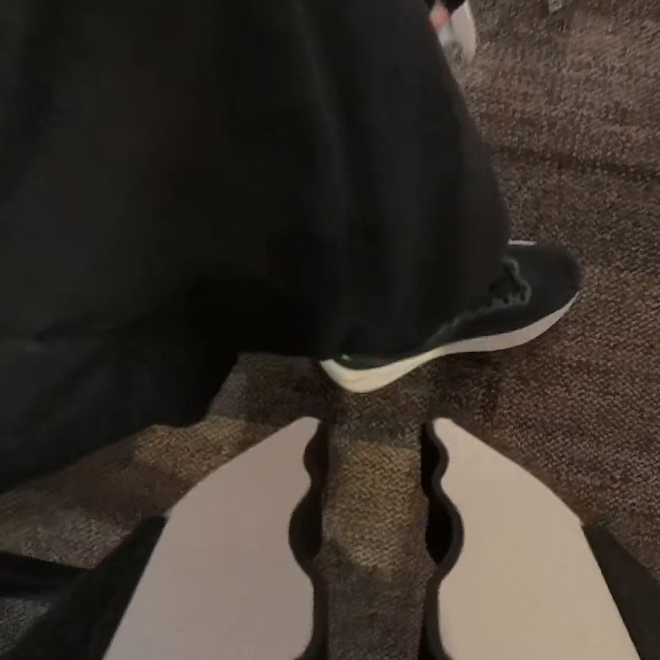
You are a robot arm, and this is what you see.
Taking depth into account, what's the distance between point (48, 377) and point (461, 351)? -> Roughly 540 millimetres.
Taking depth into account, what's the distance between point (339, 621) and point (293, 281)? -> Roughly 517 millimetres.
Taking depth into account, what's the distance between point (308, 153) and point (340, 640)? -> Roughly 574 millimetres.
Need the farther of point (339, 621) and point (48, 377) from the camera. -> Point (339, 621).
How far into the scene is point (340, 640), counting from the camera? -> Roughly 591 millimetres.
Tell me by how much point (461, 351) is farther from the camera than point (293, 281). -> Roughly 434 millimetres.
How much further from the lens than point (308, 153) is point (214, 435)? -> Roughly 481 millimetres.
